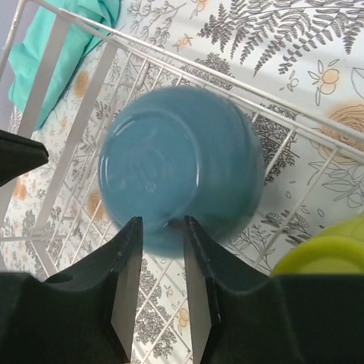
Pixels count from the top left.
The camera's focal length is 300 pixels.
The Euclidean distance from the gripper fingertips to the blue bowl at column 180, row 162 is 34 mm.
